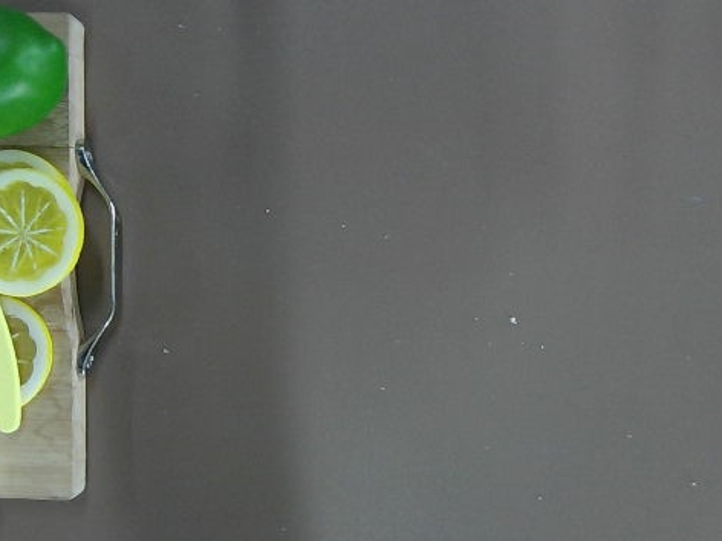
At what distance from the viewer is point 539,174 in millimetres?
356

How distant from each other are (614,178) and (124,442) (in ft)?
0.926

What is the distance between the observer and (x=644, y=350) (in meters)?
0.357

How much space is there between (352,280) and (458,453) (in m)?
0.103

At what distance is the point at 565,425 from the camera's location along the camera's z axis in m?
0.358

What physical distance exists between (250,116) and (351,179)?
60 millimetres

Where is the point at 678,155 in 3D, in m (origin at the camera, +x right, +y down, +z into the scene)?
(0.158, -0.057, 0.355)

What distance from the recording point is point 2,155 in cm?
33.5

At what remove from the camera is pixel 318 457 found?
14.16 inches

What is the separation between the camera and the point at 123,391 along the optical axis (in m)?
0.360

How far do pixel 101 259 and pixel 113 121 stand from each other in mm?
70

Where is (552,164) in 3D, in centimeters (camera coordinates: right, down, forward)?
(9.6, -5.3, 35.6)

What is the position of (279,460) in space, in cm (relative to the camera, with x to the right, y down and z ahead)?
(-4.2, 9.8, 36.0)

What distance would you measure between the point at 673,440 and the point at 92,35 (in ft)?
1.174

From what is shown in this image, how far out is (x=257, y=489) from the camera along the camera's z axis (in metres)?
0.360

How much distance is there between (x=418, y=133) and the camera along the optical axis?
0.357m

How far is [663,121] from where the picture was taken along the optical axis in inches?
13.97

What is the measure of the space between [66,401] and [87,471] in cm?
4.3
